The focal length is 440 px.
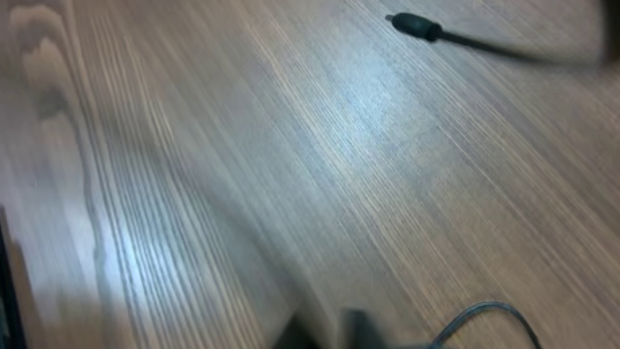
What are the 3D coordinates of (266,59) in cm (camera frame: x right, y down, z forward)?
(-4.5, -12.1, 46.2)

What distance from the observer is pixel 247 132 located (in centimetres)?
44.2

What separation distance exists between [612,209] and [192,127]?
0.389 metres

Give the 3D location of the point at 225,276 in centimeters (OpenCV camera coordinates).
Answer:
(-7.6, 9.3, 40.1)

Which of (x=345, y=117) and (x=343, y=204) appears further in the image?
(x=345, y=117)

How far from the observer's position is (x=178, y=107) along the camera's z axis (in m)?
0.481

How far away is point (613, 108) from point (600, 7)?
9.7 cm

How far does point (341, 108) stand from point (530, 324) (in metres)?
0.240

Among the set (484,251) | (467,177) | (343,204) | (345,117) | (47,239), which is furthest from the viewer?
(47,239)

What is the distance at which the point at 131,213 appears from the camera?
45.8 cm

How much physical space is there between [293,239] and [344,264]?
53 millimetres

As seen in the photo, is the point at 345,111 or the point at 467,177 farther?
the point at 345,111

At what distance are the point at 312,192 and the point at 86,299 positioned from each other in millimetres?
252

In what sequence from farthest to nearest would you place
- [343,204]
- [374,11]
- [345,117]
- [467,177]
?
[374,11]
[345,117]
[343,204]
[467,177]

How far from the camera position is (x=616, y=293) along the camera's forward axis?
0.973 ft

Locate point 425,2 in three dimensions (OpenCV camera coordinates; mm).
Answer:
(114, -170, 422)

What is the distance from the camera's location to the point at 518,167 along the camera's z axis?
13.58 inches

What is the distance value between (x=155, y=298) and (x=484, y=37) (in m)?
0.390

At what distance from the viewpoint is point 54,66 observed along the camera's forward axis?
0.571 m

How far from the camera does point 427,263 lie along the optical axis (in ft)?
1.135

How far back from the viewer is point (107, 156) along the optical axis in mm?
493

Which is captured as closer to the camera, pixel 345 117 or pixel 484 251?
pixel 484 251

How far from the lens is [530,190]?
33.6cm
